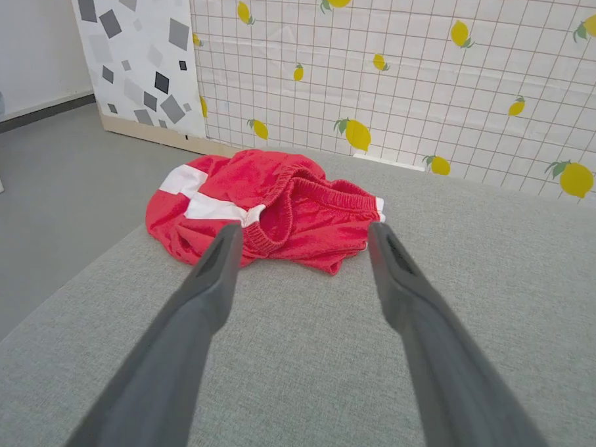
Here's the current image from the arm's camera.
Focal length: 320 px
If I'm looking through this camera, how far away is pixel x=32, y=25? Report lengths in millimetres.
1308
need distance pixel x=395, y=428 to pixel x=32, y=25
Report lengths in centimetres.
192.3
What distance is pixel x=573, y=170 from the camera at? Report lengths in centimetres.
83.2
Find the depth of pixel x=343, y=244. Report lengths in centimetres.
30.0
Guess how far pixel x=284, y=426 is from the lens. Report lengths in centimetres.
20.0
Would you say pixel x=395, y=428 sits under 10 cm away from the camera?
no
